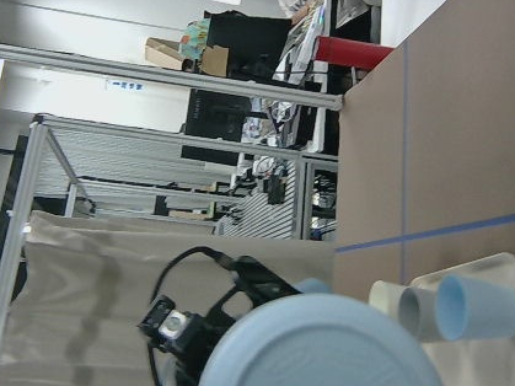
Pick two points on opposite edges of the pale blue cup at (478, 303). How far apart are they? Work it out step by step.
True size ≈ 6.0 cm
Edges: (478, 279), (478, 338)
Size in pixels = 338 - 279 = 59 px
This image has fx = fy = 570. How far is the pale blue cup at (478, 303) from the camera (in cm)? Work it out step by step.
Distance from the camera = focal length × true size / size in pixels = 570 × 6.0 / 59 = 58.0 cm
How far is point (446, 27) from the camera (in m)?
0.872
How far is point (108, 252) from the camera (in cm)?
143.4
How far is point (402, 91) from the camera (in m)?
0.974
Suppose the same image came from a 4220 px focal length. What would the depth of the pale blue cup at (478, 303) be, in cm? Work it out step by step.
Distance from the camera = focal length × true size / size in pixels = 4220 × 6.0 / 59 = 429.2 cm
